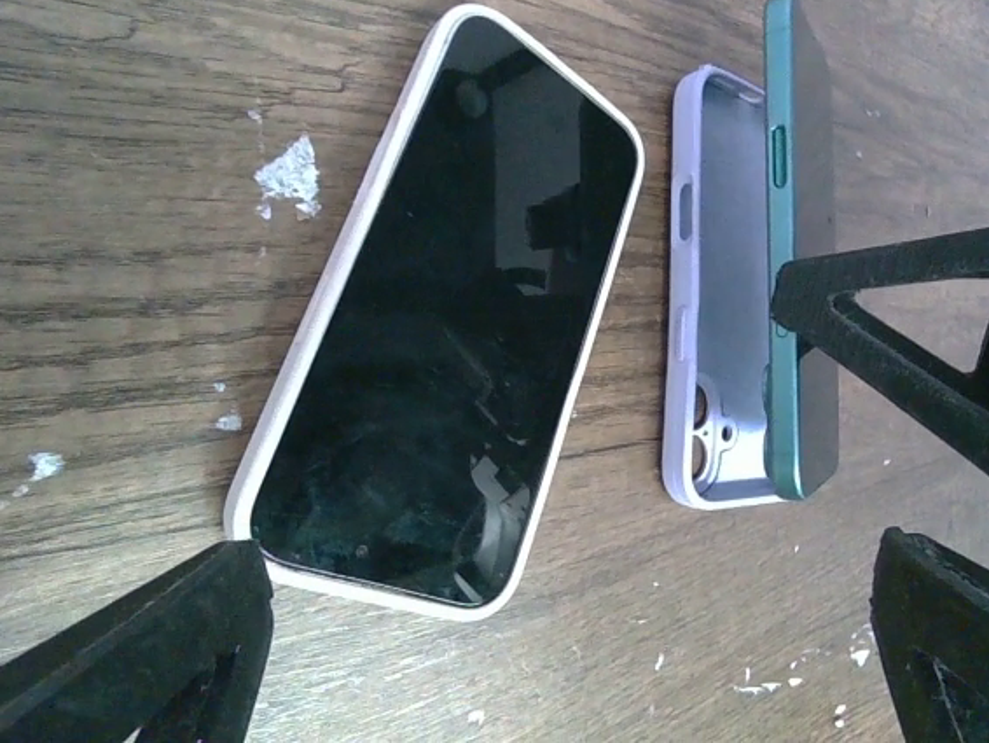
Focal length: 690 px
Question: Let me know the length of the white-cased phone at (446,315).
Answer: about 15.2 centimetres

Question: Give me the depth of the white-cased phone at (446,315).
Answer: about 17.1 centimetres

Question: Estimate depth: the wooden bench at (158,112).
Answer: about 14.4 centimetres

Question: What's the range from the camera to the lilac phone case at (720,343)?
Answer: about 24.6 centimetres

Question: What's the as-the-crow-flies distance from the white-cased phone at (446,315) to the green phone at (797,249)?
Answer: about 9.7 centimetres

